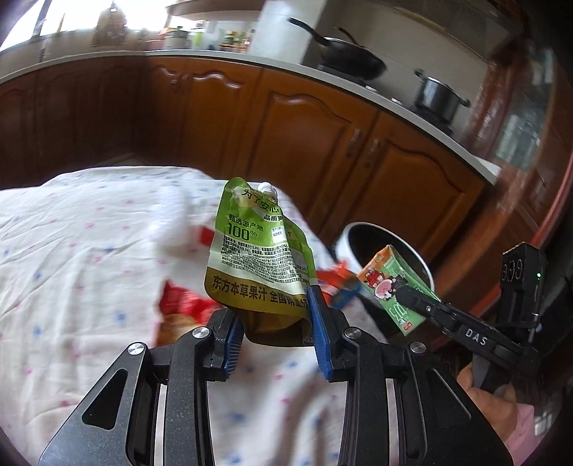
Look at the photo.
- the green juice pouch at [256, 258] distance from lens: 11 centimeters
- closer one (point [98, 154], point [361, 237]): point [361, 237]
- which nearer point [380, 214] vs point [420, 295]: point [420, 295]
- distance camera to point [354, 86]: 58 centimeters
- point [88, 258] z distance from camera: 19 centimeters
